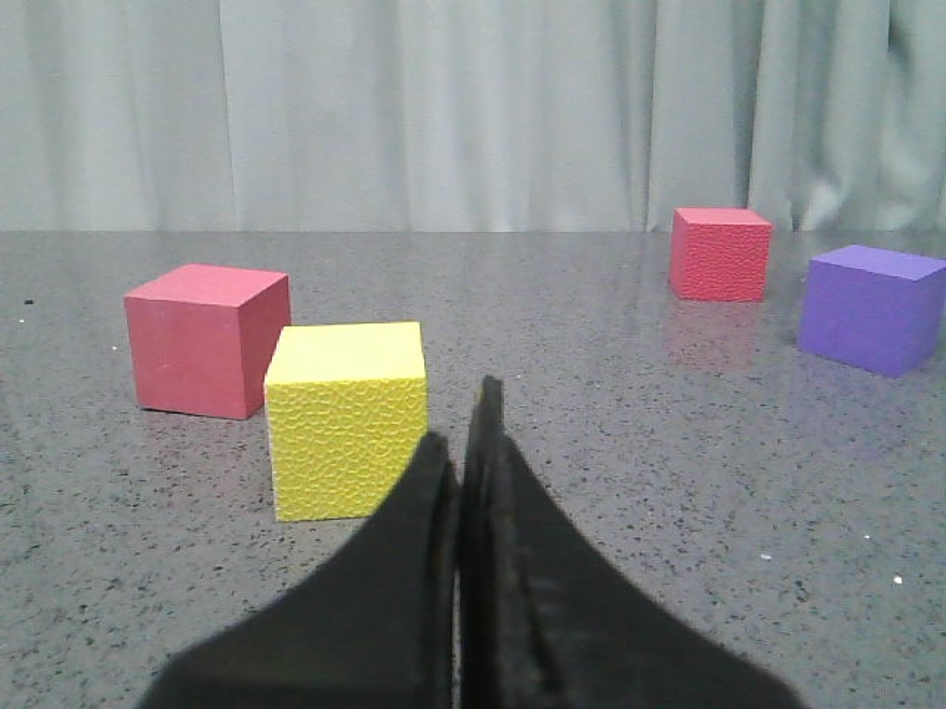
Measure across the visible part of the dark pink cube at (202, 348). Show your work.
Actual size ≈ 8.1 cm
Edges: (196, 413), (211, 266)
Apparent size = √((211 − 196)² + (413 − 266)²) = 148 px
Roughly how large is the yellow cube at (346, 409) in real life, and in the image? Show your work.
Actual size ≈ 8.1 cm
Edges: (342, 325), (352, 516)
Apparent size = √((352 − 342)² + (516 − 325)²) = 191 px
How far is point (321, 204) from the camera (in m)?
0.782
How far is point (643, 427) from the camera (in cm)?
36.1
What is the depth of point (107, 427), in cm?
36.0
